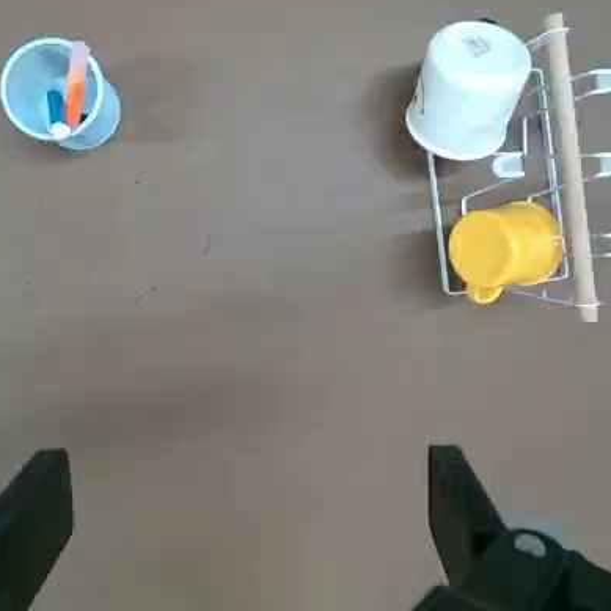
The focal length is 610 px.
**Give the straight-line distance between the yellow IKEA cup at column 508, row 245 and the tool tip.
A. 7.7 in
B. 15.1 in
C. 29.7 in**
B.

